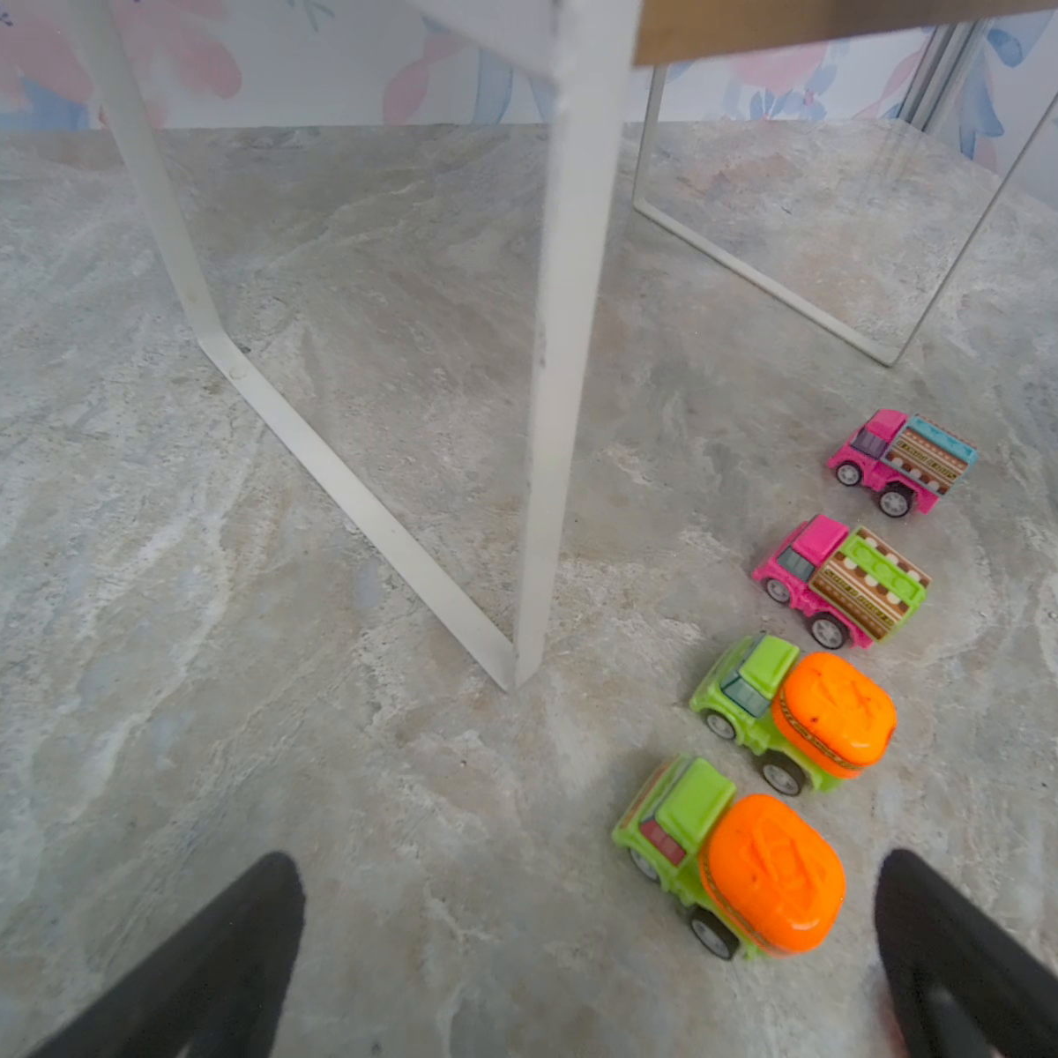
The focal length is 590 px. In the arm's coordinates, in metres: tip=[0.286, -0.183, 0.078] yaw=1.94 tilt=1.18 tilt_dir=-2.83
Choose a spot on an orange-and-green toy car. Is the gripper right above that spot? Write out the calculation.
Orange-and-green toy car: pixel (747, 865)
Going straight down, the gripper lands at: (545, 959)
Error right in the picture ~ 0.042 m
Error up in the picture ~ 0.013 m
Picture right, in the arm's axes = (cos(yaw), sin(yaw)) = (cos(1.94), sin(1.94)) = (-0.361, 0.933)
Picture up, in the arm's axes = (-sin(yaw), cos(yaw)) = (-0.933, -0.361)
Move = error right * picture right + error up * picture up = 0.042 * (-0.361, 0.933) + 0.013 * (-0.933, -0.361) = (-0.027, 0.034) m
New position = tip + move = (0.286, -0.183) + (-0.027, 0.034) = (0.259, -0.149) m
Distance to move = sqrt((-0.027)**2 + 0.034**2) = 0.043 m
Lined up (within 0.02 m)? 0.043 >= 0.02, so no
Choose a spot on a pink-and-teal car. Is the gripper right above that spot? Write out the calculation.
Pink-and-teal car: pixel (905, 457)
Going straight down, the gripper lands at: (545, 959)
Error right in the picture ~ 0.144 m
Error up in the picture ~ 0.164 m
Picture right, in the arm's axes = (cos(yaw), sin(yaw)) = (cos(1.94), sin(1.94)) = (-0.361, 0.933)
Picture up, in the arm's axes = (-sin(yaw), cos(yaw)) = (-0.933, -0.361)
Move = error right * picture right + error up * picture up = 0.144 * (-0.361, 0.933) + 0.164 * (-0.933, -0.361) = (-0.205, 0.075) m
New position = tip + move = (0.286, -0.183) + (-0.205, 0.075) = (0.081, -0.108) m
Distance to move = sqrt((-0.205)**2 + 0.075**2) = 0.218 m
Lined up (within 0.02 m)? 0.218 >= 0.02, so no
